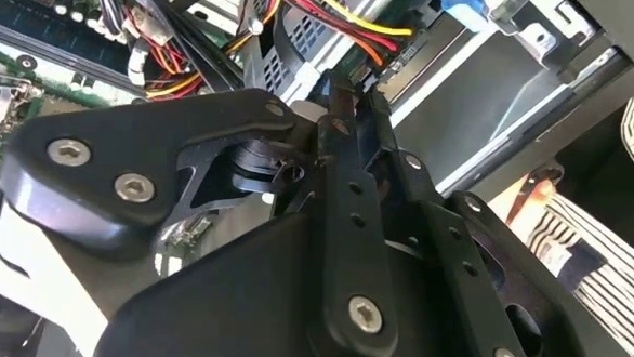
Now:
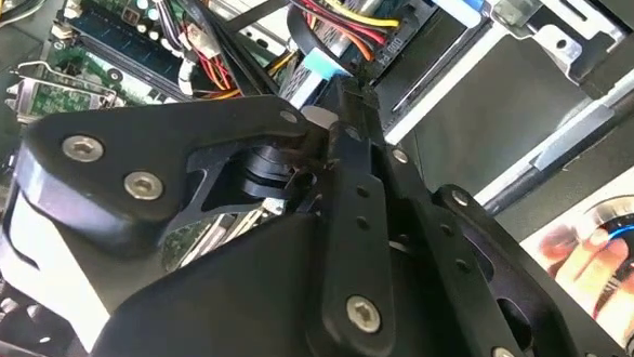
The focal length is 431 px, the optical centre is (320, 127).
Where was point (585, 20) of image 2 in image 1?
[570, 23]
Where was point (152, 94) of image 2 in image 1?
[77, 80]
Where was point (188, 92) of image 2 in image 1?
[140, 83]
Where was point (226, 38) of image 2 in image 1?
[182, 24]
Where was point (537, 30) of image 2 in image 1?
[522, 27]
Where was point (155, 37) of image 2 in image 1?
[79, 18]
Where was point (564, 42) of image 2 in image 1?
[542, 36]
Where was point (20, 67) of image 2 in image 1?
out of view
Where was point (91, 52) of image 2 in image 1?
out of view
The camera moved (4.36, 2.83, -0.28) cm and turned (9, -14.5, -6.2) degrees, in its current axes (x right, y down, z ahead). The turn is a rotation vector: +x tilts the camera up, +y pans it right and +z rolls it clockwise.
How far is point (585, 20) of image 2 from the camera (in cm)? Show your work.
Match in image 1: (570, 23)
Lens distortion: small
Without the rotation = (570, 23) rotated by (-9, 14.5, 6.2) degrees = (745, 117)
Parallax in x = 745 - 585 = 160 px
Pixels from centre = 745 - 320 = 425 px
Depth = (focal length × move right - pixels from centre × move ahead) / parallax = (431 × 4.36 - 425 × (-0.28)) / 160 = (1879.16 - (-119)) / 160 = 1998.16 / 160 = 12.5 cm
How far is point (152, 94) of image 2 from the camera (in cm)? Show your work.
Match in image 1: (77, 80)
Lens distortion: small
Without the rotation = (77, 80) rotated by (-9, 14.5, 6.2) degrees = (209, 132)
Parallax in x = 209 - 152 = 57 px
Pixels from centre = 209 - 320 = -111 px
Depth = (focal length × move right - pixels from centre × move ahead) / parallax = (431 × 4.36 - (-111) × (-0.28)) / 57 = (1879.16 - 31.08) / 57 = 1848.08 / 57 = 32.4 cm
